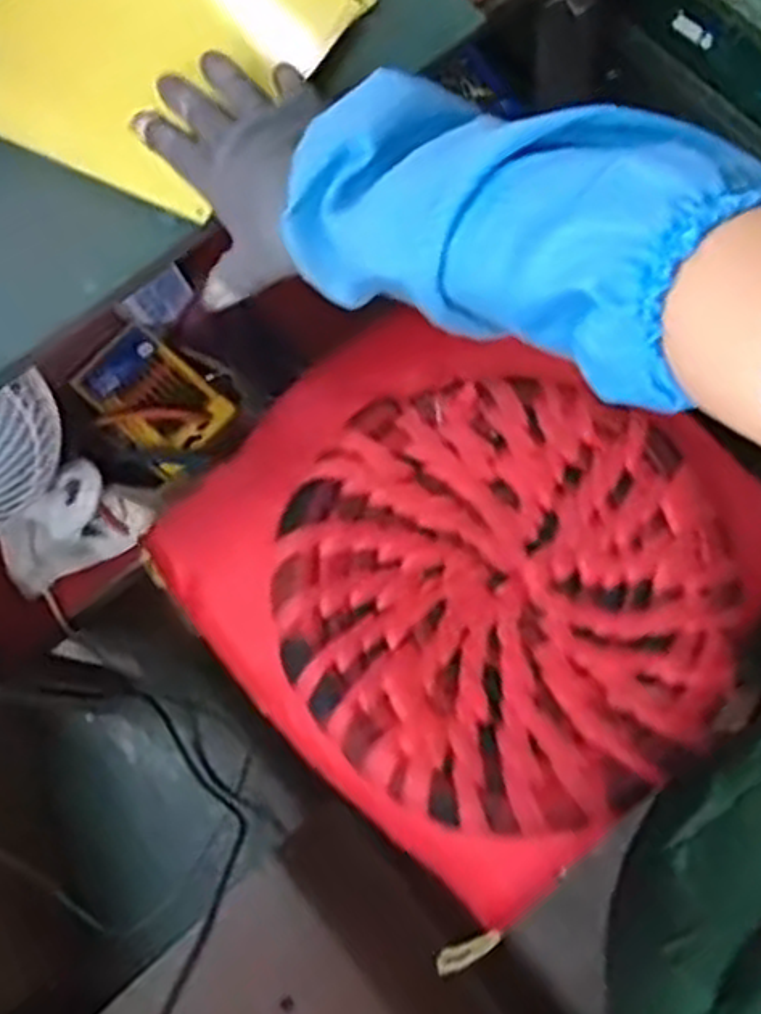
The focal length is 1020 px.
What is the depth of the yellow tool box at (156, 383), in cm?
97.3
